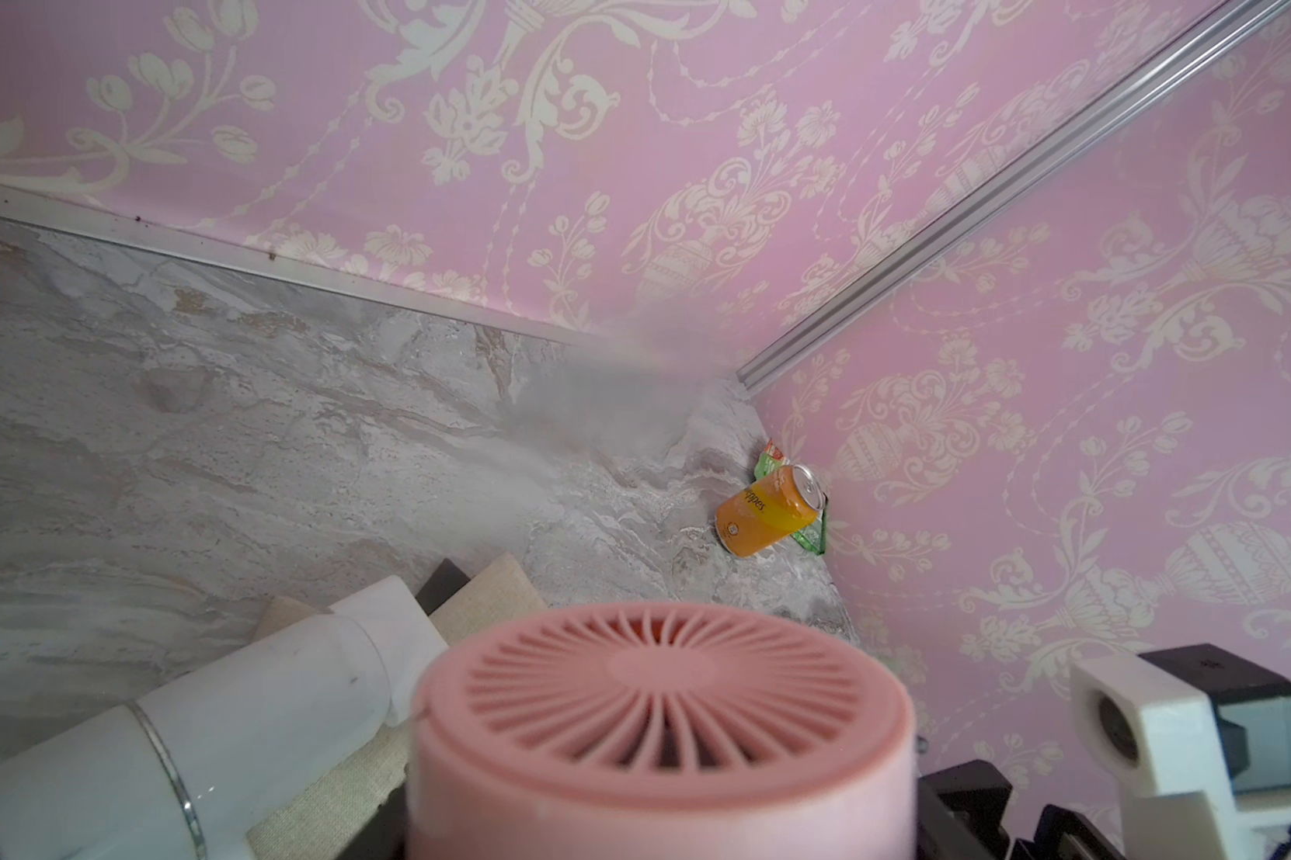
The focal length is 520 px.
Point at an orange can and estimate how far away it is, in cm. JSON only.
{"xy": [781, 502], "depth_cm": 54.6}
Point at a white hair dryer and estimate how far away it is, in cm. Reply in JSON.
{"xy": [123, 809], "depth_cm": 17.6}
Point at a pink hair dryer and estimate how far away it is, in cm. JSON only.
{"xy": [698, 716], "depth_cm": 6.9}
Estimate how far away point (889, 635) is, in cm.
77.6
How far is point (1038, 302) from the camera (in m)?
0.664
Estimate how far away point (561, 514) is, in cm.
45.9
